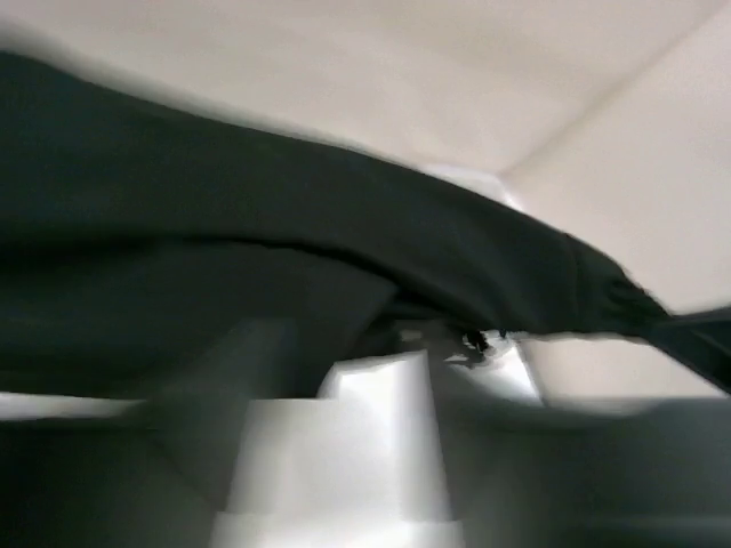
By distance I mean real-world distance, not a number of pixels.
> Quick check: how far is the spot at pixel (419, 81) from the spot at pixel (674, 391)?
about 64.1 centimetres
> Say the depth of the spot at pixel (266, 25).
about 48.9 centimetres
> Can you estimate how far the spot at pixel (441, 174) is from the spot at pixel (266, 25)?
about 45.6 centimetres
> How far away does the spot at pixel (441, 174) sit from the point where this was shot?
about 85.6 centimetres
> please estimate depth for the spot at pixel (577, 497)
about 5.7 centimetres
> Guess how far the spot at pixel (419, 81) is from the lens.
about 63.7 centimetres
